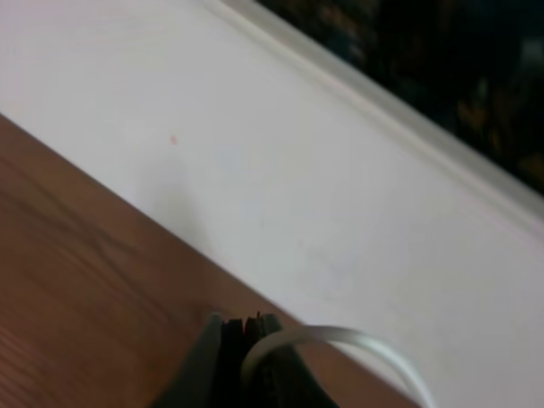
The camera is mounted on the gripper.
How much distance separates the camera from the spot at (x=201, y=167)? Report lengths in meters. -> ~0.544 m
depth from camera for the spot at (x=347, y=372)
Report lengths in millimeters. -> ~629 mm
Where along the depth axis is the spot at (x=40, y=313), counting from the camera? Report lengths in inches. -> ~17.3 in
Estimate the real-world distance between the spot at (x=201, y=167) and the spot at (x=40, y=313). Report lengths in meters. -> ~0.288 m
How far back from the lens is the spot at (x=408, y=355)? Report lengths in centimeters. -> ~62.1 cm
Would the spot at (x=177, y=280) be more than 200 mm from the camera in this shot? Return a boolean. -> True
